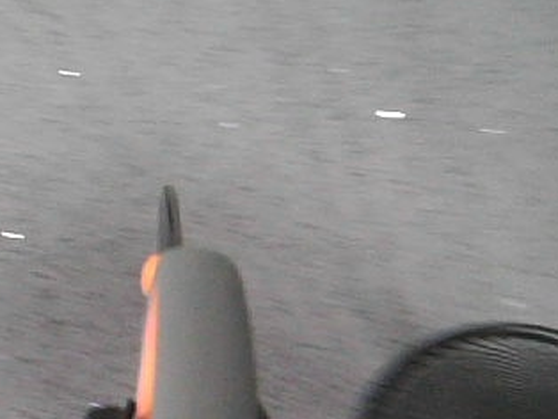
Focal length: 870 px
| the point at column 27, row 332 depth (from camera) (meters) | 0.45 |
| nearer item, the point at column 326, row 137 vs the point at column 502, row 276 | point at column 502, row 276 |
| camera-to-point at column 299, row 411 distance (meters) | 0.39 |
